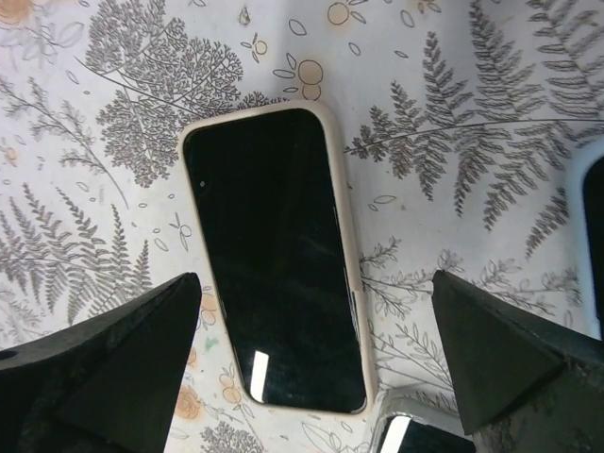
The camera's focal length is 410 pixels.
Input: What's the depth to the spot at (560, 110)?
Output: Roughly 137 mm.
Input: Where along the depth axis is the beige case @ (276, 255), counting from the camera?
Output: It's roughly 185 mm from the lens.
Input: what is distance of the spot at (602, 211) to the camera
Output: Its depth is about 130 mm.
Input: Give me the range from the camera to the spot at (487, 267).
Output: It's 162 mm away.
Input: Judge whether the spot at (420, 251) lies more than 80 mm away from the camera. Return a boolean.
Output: True
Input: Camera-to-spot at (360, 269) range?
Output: Its depth is about 185 mm.
